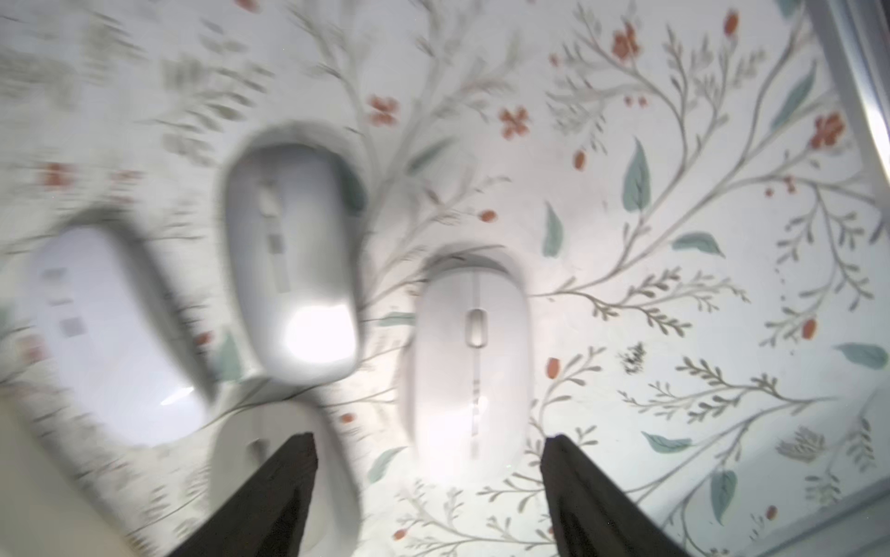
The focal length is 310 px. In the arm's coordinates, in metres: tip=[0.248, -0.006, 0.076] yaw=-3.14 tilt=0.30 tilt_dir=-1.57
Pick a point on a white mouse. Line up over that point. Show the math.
White mouse: at (471, 381)
Where the gripper would land: (437, 372)
Offset right in the picture ≈ 0.016 m
Offset up in the picture ≈ -0.004 m
Picture right, in the arm's axes = (cos(yaw), sin(yaw)) = (cos(-3.14), sin(-3.14)) = (-1.000, -0.002)
Picture up, in the arm's axes = (-sin(yaw), cos(yaw)) = (0.002, -1.000)
Move = offset right × picture right + offset up × picture up = 0.016 × (-1.000, -0.002) + (-0.004) × (0.002, -1.000) = (-0.016, 0.004) m
Target = tip + move = (0.248, -0.006) + (-0.016, 0.004) = (0.232, -0.002) m
Distance to move = √((-0.016)² + 0.004²) = 0.016 m
Lined up before the move (within 0.02 m)? 0.016 < 0.02, so yes
